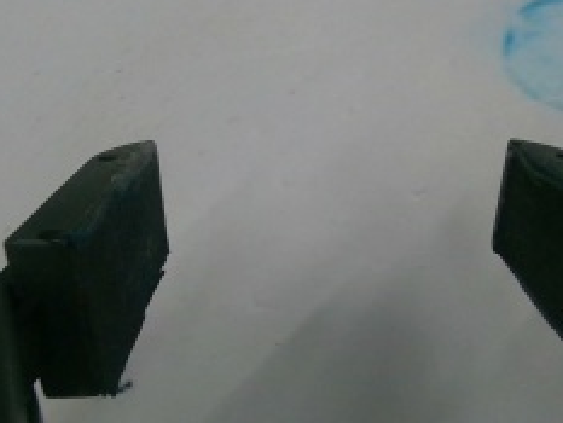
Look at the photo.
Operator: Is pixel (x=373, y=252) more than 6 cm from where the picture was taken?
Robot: yes
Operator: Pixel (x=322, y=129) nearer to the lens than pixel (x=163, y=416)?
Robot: no
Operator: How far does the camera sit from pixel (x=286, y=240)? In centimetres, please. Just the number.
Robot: 14.0
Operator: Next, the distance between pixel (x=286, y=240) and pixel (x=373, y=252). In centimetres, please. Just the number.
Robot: 2.3
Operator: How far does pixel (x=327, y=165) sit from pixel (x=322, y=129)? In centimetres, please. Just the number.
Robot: 1.3
